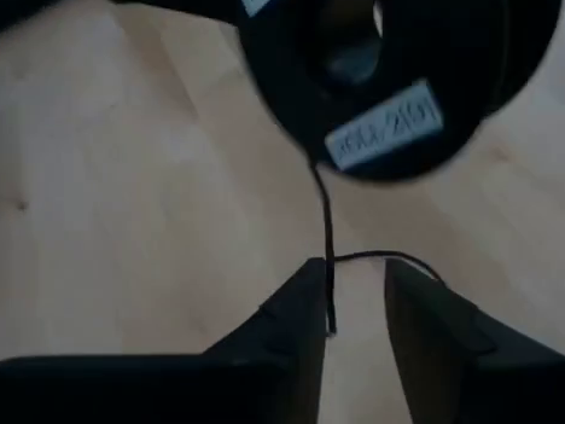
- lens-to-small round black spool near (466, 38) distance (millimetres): 67
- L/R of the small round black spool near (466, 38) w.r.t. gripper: right
